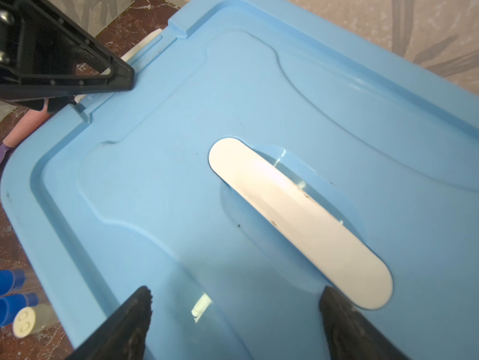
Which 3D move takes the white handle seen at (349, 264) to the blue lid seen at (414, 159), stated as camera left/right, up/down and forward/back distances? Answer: Right 0.044 metres; up 0.048 metres; forward 0.015 metres.
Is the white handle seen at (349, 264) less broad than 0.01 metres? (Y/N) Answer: N.
